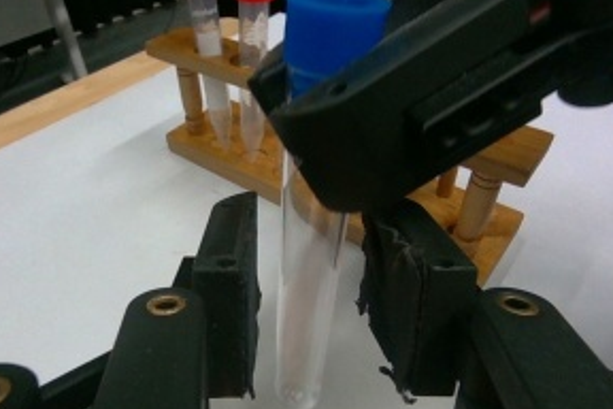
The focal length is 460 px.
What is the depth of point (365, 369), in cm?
21.8
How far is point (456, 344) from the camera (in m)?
0.075
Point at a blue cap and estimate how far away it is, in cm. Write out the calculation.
Pixel: (335, 13)
Edges: (286, 40), (377, 40)
Size in pixels = 377 − 286 = 91 px
True size ≈ 1.5 cm
Distance = focal length × true size ÷ size in pixels = 460 × 1.5 ÷ 91 = 7.6 cm
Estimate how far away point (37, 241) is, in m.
0.293
